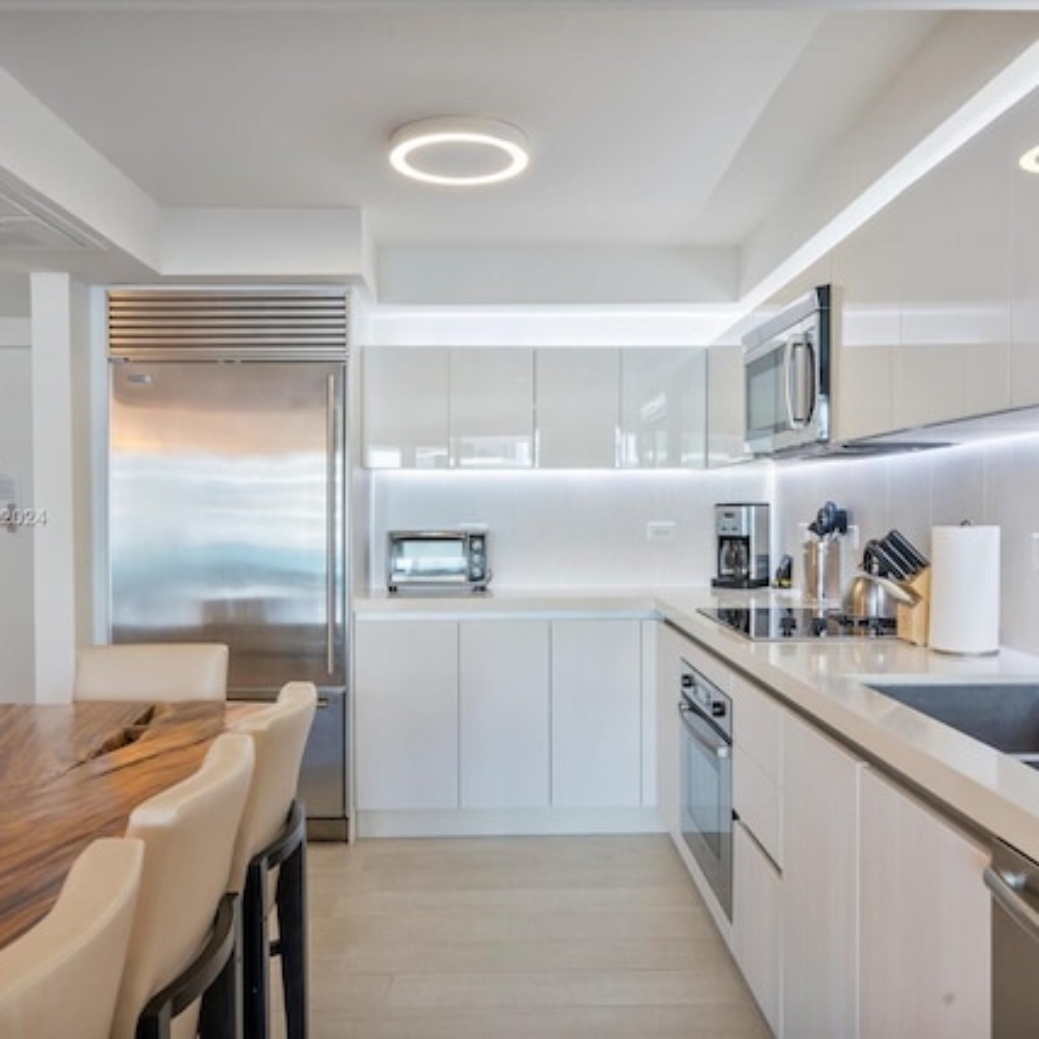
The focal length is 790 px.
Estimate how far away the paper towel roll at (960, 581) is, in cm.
189.4
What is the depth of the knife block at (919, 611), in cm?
210.5
